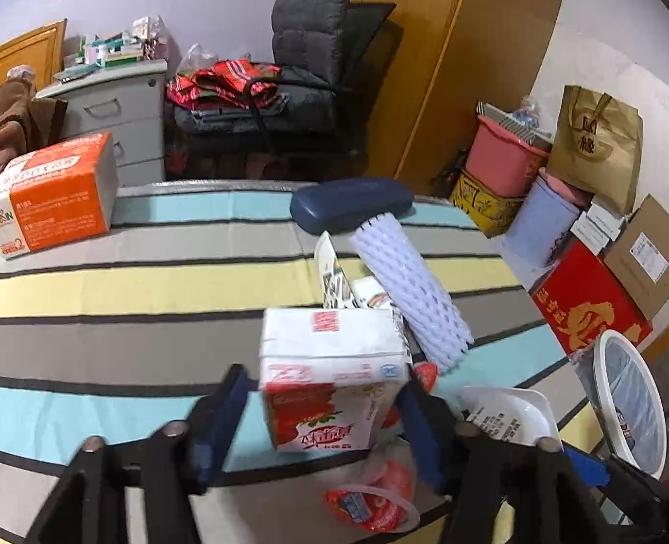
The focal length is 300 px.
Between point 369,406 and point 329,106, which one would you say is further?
point 329,106

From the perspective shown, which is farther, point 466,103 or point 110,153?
point 466,103

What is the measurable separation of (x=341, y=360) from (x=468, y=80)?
0.899 meters

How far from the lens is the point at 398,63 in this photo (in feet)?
2.242

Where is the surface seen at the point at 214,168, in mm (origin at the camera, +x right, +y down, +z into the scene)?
(-317, -282, 726)

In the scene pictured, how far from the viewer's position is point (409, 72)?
2.194 feet

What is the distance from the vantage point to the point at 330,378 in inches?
3.55

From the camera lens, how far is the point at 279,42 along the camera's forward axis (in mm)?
731

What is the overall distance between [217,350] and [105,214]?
154 millimetres

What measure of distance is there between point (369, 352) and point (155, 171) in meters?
0.928

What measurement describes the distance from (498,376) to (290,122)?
2.357 ft

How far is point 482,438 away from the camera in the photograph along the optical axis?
6.6 cm

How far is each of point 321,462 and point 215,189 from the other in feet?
0.856

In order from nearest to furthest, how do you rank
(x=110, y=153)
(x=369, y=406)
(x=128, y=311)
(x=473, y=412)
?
1. (x=369, y=406)
2. (x=473, y=412)
3. (x=128, y=311)
4. (x=110, y=153)

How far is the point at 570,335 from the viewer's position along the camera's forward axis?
2.408 ft

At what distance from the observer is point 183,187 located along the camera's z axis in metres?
0.270

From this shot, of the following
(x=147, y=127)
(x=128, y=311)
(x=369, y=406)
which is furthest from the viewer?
(x=147, y=127)

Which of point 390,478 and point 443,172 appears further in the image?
point 443,172

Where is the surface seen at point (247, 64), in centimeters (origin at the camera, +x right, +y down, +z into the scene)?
(-26.3, -66.5, 75.1)

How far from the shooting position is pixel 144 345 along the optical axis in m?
0.147

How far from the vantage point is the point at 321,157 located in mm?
787

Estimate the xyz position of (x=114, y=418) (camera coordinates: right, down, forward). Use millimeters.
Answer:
(-115, 75, 111)

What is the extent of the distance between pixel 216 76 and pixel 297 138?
0.275 meters
